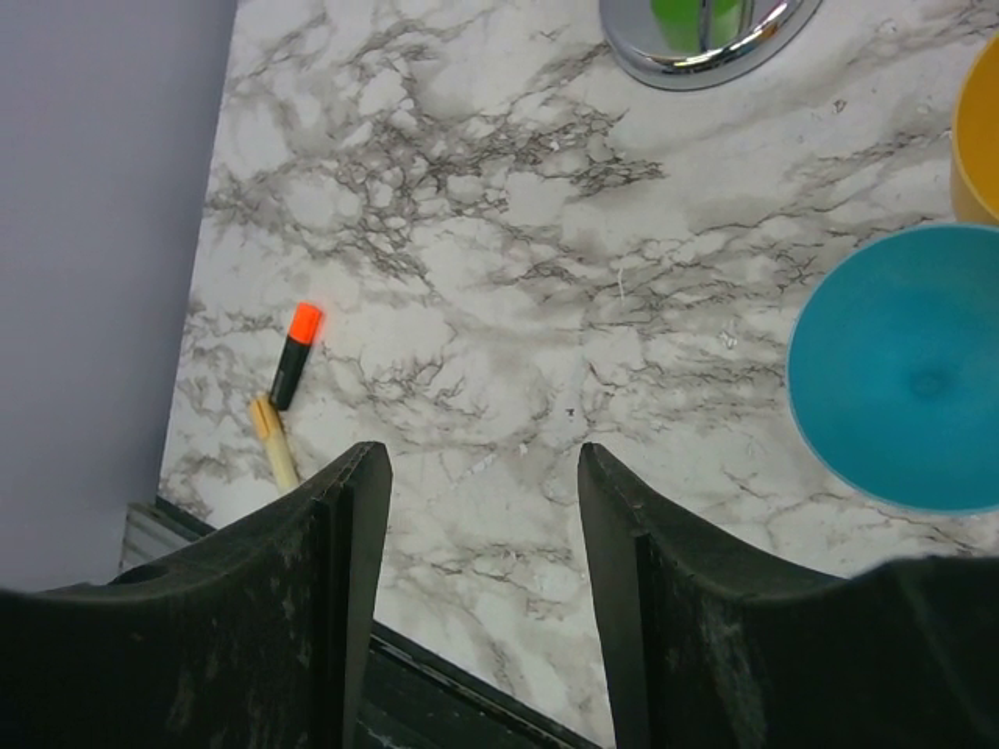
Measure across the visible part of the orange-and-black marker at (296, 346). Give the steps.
Physical size ≈ 10.7 cm
Opposite edges: (274, 408), (312, 305)
Apparent size = sqrt((312 - 274)^2 + (408 - 305)^2) = 110 px
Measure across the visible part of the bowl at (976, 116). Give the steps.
Physical size ≈ 4.4 cm
Opposite edges: (974, 63), (974, 220)
Apparent size = 220 - 63 = 157 px
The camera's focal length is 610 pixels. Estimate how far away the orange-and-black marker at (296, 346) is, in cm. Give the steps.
Distance from the camera = focal length * physical size / apparent size = 610 * 10.7 / 110 = 59.3 cm
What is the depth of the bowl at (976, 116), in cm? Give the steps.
Distance from the camera = focal length * physical size / apparent size = 610 * 4.4 / 157 = 17.1 cm
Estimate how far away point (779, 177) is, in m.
0.36
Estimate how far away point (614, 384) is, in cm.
41.0
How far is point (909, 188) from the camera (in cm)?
32.4
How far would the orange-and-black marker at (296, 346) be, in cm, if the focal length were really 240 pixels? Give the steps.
Distance from the camera = focal length * physical size / apparent size = 240 * 10.7 / 110 = 23.3 cm
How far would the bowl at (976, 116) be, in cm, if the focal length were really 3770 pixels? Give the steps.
Distance from the camera = focal length * physical size / apparent size = 3770 * 4.4 / 157 = 105.7 cm
